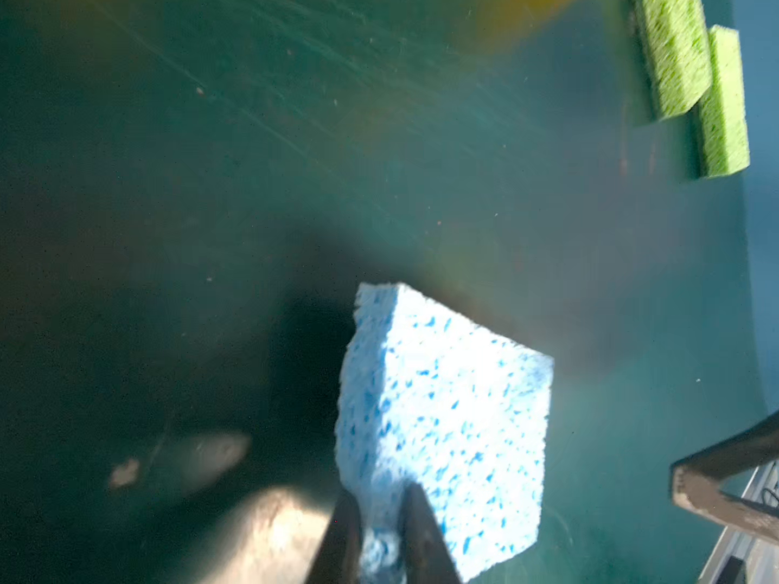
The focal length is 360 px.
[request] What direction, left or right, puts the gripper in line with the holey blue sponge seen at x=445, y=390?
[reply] right
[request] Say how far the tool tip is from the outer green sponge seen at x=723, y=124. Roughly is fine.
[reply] 398 mm
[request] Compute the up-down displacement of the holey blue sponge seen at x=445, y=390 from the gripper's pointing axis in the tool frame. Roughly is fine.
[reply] 18 mm up
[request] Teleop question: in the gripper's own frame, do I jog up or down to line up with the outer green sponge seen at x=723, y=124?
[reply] up
